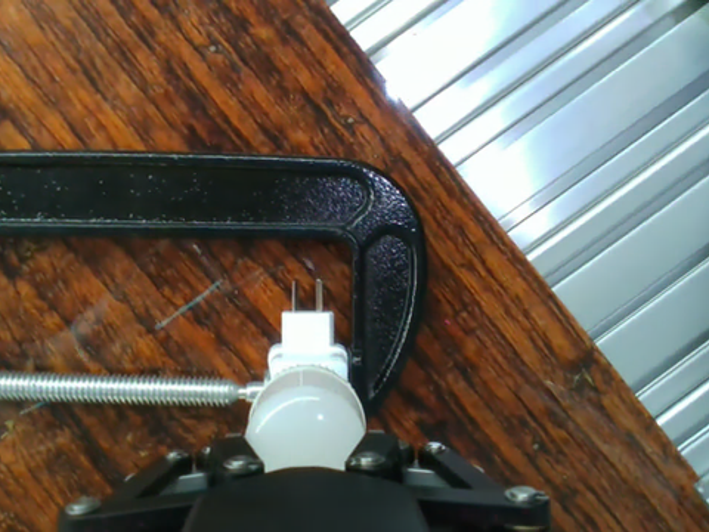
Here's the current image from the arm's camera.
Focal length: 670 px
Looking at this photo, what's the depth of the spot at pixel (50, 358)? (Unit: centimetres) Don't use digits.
Thirty-six centimetres.
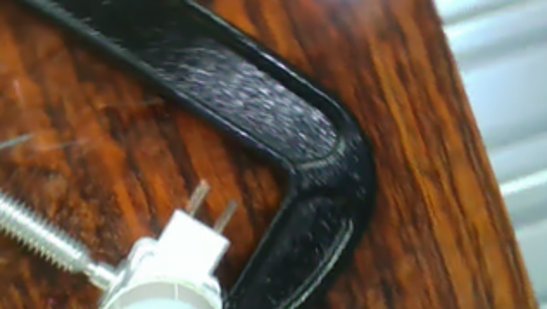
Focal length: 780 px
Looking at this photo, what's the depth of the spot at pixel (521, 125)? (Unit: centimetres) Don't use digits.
Thirty-nine centimetres.
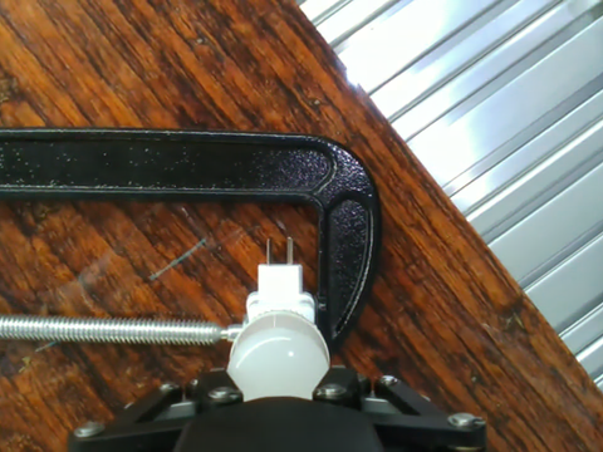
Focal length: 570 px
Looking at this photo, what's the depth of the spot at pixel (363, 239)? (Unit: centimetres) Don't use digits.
Thirty-six centimetres.
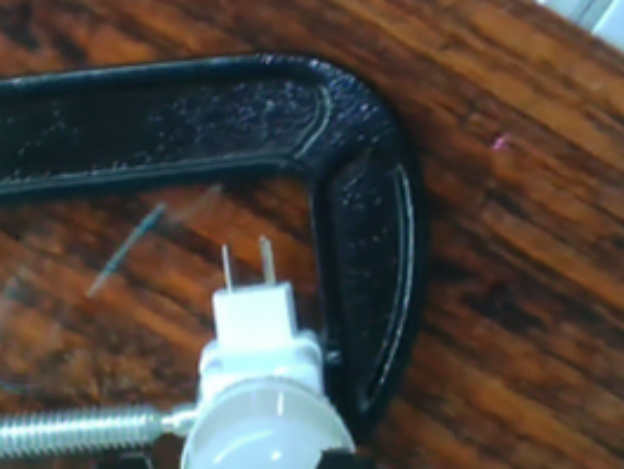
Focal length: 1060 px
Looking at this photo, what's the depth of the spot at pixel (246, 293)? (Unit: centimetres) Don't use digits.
Thirty-seven centimetres.
